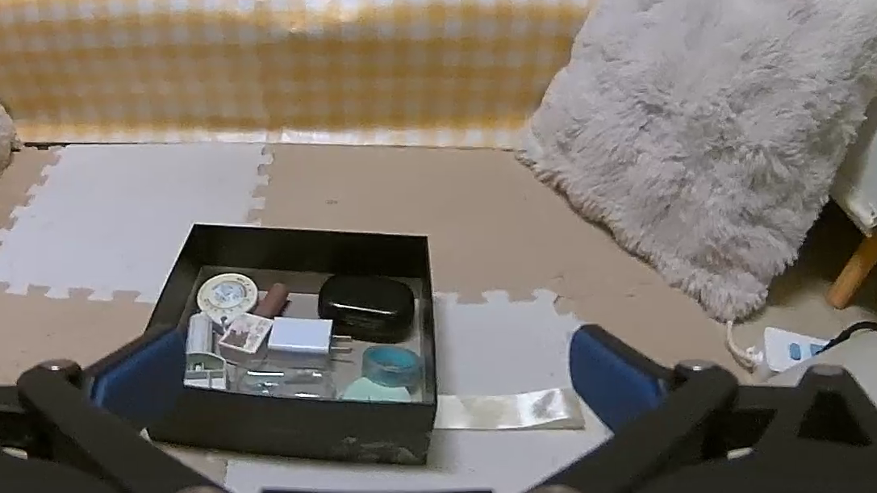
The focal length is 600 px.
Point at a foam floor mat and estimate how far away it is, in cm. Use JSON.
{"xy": [127, 210], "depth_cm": 62.5}
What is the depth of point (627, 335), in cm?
49.2
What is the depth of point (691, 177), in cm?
52.1
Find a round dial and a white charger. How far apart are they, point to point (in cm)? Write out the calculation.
Round dial: at (227, 292), depth ≈ 49.2 cm
White charger: at (300, 335), depth ≈ 44.9 cm
Offset across the image ≈ 7.3 cm
Depth offset = 49.2 − 44.9 = 4.3 cm
Total distance = √(offset across the image² + depth offset²) = √(7.3² + 4.3²) = 8.5 cm
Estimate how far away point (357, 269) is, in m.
0.52
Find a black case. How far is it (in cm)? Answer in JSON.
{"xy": [369, 307], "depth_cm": 47.2}
